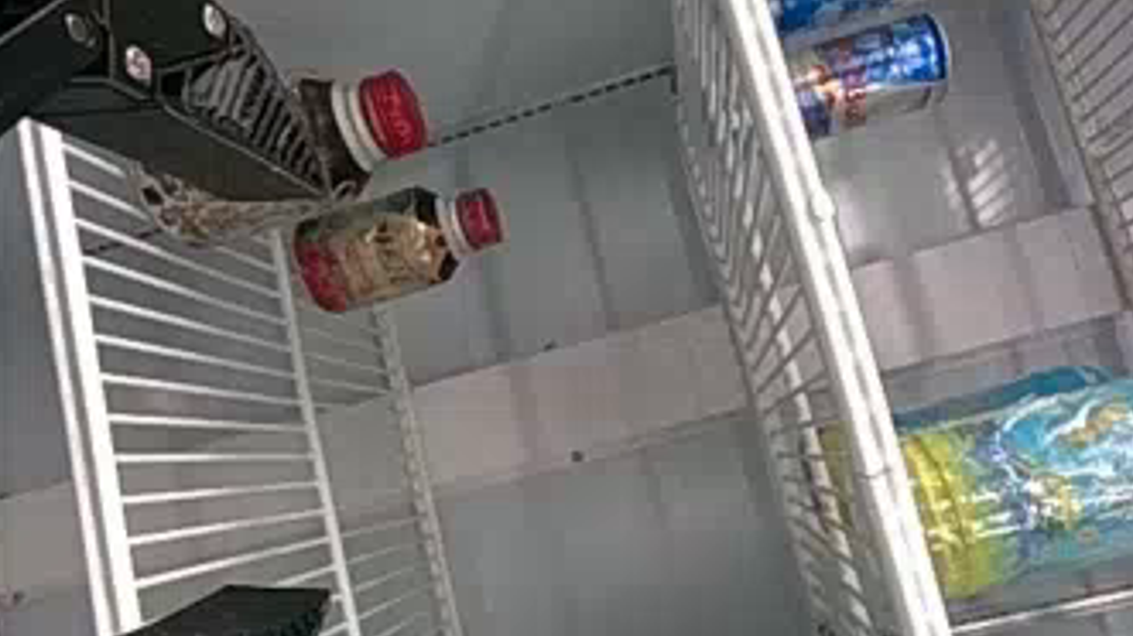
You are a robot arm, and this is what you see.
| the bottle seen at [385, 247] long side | 0.13 m. |
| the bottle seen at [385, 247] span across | 0.06 m. |
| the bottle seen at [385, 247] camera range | 0.46 m. |
